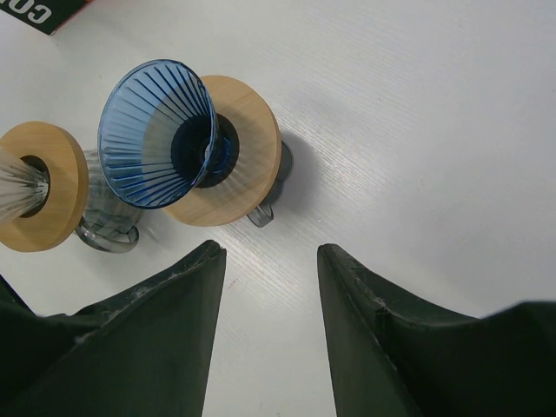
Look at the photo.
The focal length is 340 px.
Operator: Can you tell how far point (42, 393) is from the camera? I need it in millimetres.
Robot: approx. 40 millimetres
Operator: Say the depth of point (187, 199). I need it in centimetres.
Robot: approx. 27.0 centimetres
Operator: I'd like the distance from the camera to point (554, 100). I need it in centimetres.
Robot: approx. 27.9 centimetres
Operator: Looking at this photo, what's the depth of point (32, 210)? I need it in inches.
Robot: approx. 12.0 inches
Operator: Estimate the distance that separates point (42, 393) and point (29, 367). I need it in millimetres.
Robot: approx. 5 millimetres
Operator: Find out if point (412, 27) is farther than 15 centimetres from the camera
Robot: yes
